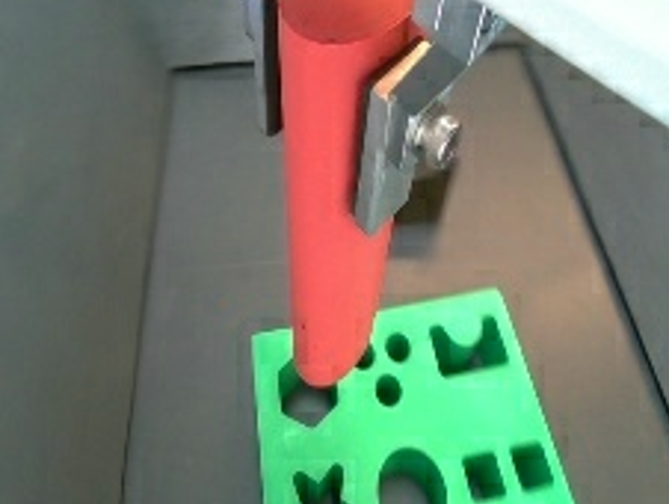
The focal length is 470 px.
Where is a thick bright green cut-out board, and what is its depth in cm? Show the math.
Pixel: (442, 407)
Endpoints: (265, 478), (557, 457)
Size in pixels = sqrt((557 - 265)^2 + (478 - 457)^2) = 293 px
Real size: about 22.8 cm
Distance from the camera = focal length * real size / size in pixels = 470 * 22.8 / 293 = 36.6 cm
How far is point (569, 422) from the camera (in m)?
0.420
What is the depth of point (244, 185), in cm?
55.5
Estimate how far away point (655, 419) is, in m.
0.420
